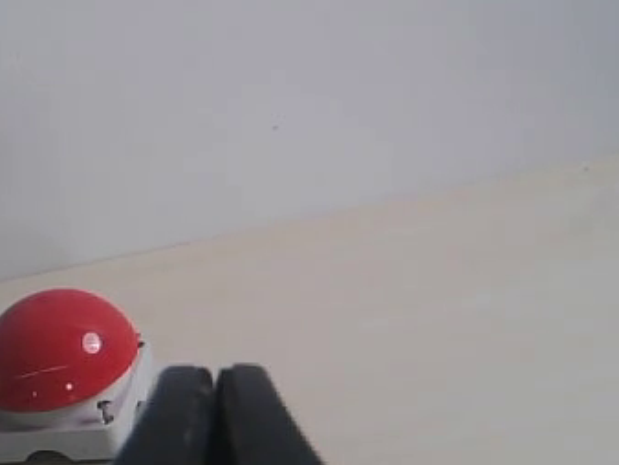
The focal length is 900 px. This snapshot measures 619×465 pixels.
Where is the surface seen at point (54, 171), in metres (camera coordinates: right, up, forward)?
(-0.193, 0.046, 0.668)

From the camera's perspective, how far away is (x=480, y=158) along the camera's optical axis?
0.730 metres

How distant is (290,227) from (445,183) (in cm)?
13.2

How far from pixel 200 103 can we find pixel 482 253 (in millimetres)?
228

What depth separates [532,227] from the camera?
642mm

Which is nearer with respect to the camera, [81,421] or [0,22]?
[81,421]

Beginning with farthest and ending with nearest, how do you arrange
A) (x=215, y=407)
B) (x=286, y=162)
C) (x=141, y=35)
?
(x=286, y=162), (x=141, y=35), (x=215, y=407)

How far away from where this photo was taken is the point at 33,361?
458mm

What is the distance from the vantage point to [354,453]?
1.486ft

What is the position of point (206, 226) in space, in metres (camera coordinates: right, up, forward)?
(-0.082, 0.005, 0.713)

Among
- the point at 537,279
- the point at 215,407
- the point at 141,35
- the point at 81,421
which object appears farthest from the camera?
the point at 141,35

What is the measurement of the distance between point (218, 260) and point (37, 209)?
149 mm

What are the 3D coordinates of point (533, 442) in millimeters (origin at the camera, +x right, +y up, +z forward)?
(104, -98, 447)

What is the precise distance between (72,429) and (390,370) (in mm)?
175

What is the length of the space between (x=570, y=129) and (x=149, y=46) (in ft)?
1.100

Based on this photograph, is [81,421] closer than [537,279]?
Yes

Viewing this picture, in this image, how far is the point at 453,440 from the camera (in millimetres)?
455

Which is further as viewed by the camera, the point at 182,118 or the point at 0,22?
the point at 182,118

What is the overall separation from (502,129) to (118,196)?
0.997 ft

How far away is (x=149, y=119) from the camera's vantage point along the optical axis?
66.4 centimetres

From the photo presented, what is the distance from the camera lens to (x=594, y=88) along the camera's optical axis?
0.720 m

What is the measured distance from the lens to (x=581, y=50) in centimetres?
70.2

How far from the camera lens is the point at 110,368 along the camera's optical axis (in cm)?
46.7
